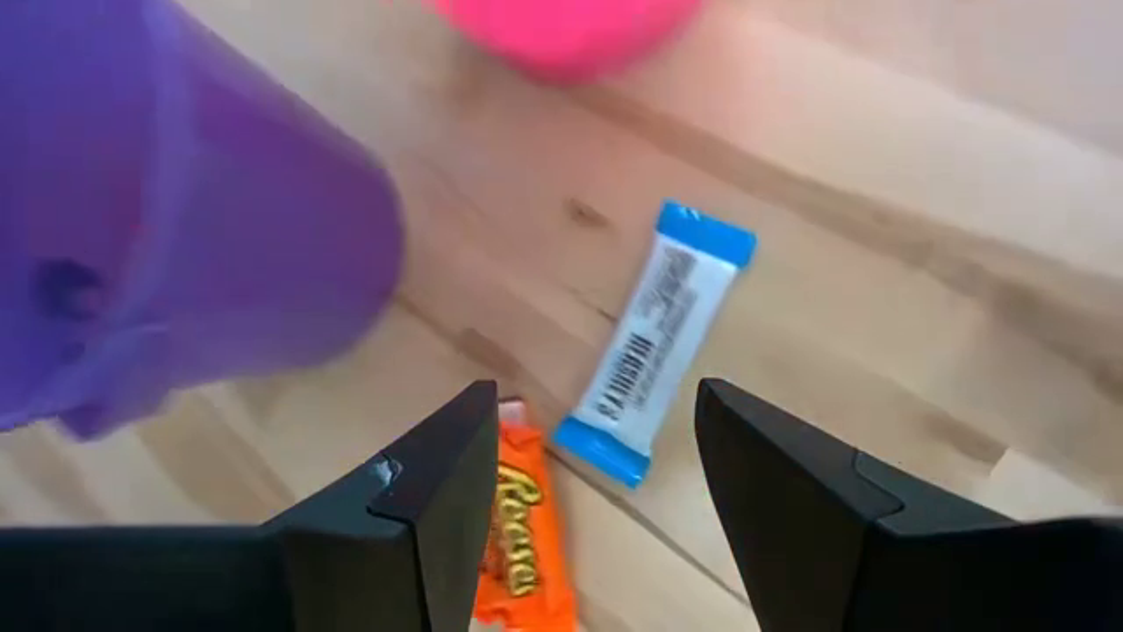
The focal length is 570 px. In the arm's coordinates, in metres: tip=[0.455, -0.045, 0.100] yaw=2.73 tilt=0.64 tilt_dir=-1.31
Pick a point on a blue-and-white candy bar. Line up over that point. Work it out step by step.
Blue-and-white candy bar: pixel (658, 343)
Spot straight below the gripper: (707, 398)
Gap right in the image ≈ -0.015 m
Gap up in the image ≈ 0.019 m
Image right, in the arm's axes = (cos(yaw), sin(yaw)) = (cos(2.73), sin(2.73)) = (-0.916, 0.400)
Image up, in the arm's axes = (-sin(yaw), cos(yaw)) = (-0.400, -0.916)
Move = gap right * image right + gap up * image up = -0.015 * (-0.916, 0.400) + 0.019 * (-0.400, -0.916) = (0.006, -0.023) m
New position = tip + move = (0.455, -0.045) + (0.006, -0.023) = (0.461, -0.068) m
Length of the move = sqrt(0.006^2 + (-0.023)^2) = 0.024 m
Lined up to begin with (within 0.02 m)? 0.024 >= 0.02, so no
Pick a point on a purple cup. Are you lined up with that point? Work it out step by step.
Purple cup: pixel (158, 229)
Spot straight below the gripper: (707, 398)
Gap right in the image ≈ -0.104 m
Gap up in the image ≈ 0.041 m
Image right, in the arm's axes = (cos(yaw), sin(yaw)) = (cos(2.73), sin(2.73)) = (-0.916, 0.400)
Image up, in the arm's axes = (-sin(yaw), cos(yaw)) = (-0.400, -0.916)
Move = gap right * image right + gap up * image up = -0.104 * (-0.916, 0.400) + 0.041 * (-0.400, -0.916) = (0.079, -0.079) m
New position = tip + move = (0.455, -0.045) + (0.079, -0.079) = (0.534, -0.124) m
Length of the move = sqrt(0.079^2 + (-0.079)^2) = 0.112 m
Lined up (within 0.02 m)? 0.112 >= 0.02, so no
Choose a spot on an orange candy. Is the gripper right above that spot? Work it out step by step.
Orange candy: pixel (518, 545)
Spot straight below the gripper: (707, 398)
Gap right in the image ≈ -0.061 m
Gap up in the image ≈ -0.051 m
Image right, in the arm's axes = (cos(yaw), sin(yaw)) = (cos(2.73), sin(2.73)) = (-0.916, 0.400)
Image up, in the arm's axes = (-sin(yaw), cos(yaw)) = (-0.400, -0.916)
Move = gap right * image right + gap up * image up = -0.061 * (-0.916, 0.400) + (-0.051) * (-0.400, -0.916) = (0.076, 0.022) m
New position = tip + move = (0.455, -0.045) + (0.076, 0.022) = (0.531, -0.023) m
Length of the move = sqrt(0.076^2 + 0.022^2) = 0.079 m
Lined up (within 0.02 m)? 0.079 >= 0.02, so no
